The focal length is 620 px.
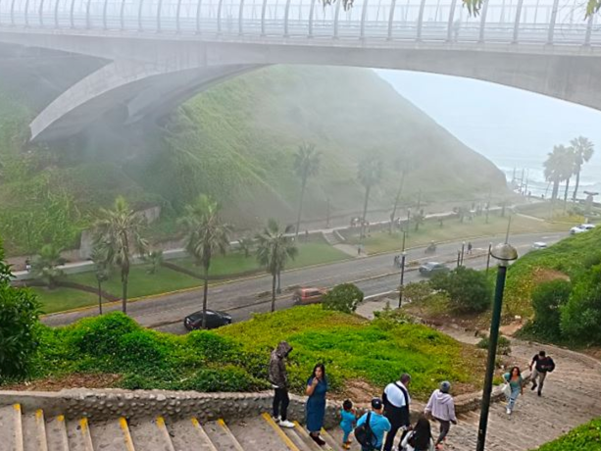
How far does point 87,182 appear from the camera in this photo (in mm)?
40961

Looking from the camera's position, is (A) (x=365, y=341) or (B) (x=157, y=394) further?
(A) (x=365, y=341)

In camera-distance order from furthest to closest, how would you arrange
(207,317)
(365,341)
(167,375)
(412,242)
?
(412,242)
(207,317)
(365,341)
(167,375)

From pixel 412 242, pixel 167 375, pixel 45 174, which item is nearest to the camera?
pixel 167 375

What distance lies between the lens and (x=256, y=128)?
204 ft

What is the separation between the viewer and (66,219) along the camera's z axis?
37.3m

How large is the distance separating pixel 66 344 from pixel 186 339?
7.73 feet

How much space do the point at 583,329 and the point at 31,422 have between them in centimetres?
1568

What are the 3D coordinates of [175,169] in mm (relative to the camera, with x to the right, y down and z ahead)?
(-9038, -4091, 45255)

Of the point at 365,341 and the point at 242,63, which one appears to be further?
the point at 242,63

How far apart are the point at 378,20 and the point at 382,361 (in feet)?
60.1

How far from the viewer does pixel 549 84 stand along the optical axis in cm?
2424

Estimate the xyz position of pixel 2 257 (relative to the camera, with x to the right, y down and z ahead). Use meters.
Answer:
(-5.20, 0.56, 10.88)

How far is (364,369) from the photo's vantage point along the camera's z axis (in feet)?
46.4

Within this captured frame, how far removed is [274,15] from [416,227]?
27.6 m

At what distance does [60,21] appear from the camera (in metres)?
39.9

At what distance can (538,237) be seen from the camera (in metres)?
56.9

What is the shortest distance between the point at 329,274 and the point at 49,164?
2022 cm

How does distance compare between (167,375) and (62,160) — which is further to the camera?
(62,160)

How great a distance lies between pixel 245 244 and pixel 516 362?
27047 mm

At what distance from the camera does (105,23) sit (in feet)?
123

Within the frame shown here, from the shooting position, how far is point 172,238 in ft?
133

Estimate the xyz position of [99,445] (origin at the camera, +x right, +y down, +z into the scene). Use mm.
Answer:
(-2783, 3047, 8636)
